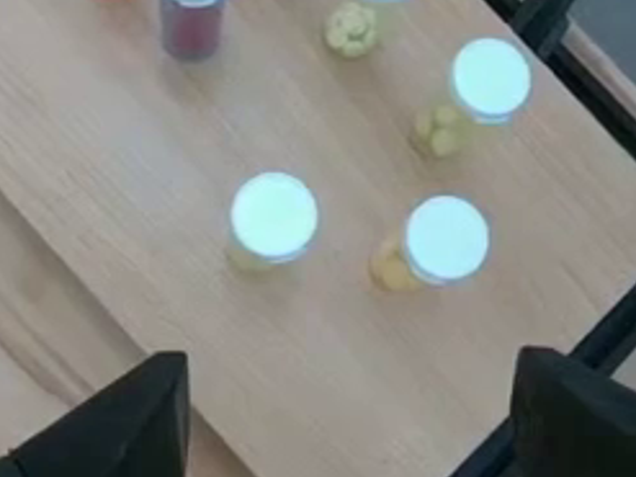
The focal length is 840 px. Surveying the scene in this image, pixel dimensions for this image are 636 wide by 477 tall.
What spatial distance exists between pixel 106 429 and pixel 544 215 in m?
0.278

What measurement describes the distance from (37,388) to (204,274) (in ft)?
0.297

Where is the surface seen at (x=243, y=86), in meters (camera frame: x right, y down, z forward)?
(-0.029, -0.059, 0.324)

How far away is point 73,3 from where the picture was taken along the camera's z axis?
319 millimetres

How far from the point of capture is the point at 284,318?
0.311 metres

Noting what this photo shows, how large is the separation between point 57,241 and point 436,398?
0.152 m

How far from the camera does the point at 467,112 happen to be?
272 millimetres

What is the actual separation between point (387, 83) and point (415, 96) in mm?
12

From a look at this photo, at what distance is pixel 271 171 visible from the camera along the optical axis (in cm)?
32.0

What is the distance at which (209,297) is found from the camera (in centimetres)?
30.8

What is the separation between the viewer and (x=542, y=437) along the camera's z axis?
0.097 metres

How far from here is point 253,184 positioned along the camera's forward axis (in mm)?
255

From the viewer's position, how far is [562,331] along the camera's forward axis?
32.7cm

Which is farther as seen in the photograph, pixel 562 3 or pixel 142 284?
pixel 562 3

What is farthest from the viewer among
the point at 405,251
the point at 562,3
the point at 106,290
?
the point at 562,3

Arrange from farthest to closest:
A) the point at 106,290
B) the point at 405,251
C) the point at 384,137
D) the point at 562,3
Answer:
the point at 562,3
the point at 384,137
the point at 106,290
the point at 405,251

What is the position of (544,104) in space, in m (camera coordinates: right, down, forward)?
(0.091, -0.054, 0.341)

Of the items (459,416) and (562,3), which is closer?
(459,416)

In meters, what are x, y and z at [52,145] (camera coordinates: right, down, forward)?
(-0.099, -0.035, 0.309)

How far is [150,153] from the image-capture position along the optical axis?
1.030 ft

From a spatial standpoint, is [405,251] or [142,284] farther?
[142,284]

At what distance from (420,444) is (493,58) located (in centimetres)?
14.1

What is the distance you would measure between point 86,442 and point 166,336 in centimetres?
23.0
